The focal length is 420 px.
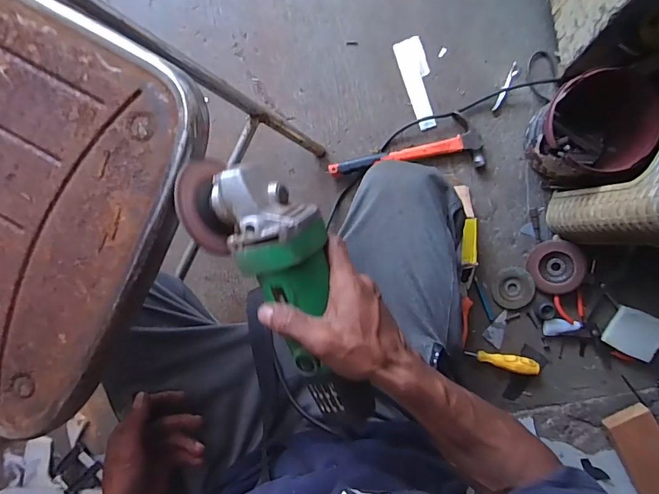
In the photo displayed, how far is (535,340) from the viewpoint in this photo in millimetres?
721

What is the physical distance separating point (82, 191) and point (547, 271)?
2.221ft

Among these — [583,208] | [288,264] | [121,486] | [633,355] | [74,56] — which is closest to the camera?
[288,264]

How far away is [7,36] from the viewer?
14.98 inches

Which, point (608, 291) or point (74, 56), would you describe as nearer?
point (74, 56)

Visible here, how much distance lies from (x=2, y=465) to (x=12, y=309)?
0.701 metres

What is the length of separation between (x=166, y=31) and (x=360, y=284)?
674mm

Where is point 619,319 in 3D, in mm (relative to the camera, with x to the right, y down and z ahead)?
(508, 127, 685)

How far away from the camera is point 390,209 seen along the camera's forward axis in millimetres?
528

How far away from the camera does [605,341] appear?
2.267ft

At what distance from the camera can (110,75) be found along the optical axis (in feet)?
1.214

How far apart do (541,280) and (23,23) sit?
2.437ft

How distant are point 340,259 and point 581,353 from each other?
1.951ft

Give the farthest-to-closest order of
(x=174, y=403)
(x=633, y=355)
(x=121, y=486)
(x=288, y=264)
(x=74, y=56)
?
1. (x=633, y=355)
2. (x=174, y=403)
3. (x=121, y=486)
4. (x=74, y=56)
5. (x=288, y=264)

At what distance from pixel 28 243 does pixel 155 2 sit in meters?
0.585

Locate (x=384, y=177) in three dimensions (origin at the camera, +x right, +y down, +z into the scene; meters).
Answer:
(0.072, -0.087, 0.535)

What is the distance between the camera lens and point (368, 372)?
0.341 meters

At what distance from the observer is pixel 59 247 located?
1.287 feet

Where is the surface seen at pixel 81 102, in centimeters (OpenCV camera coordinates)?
(-20.4, -11.9, 37.7)

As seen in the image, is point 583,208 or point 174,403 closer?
point 174,403

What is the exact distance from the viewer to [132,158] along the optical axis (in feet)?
1.224

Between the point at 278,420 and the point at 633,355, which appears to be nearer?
the point at 278,420

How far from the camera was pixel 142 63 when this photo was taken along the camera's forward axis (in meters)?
0.364
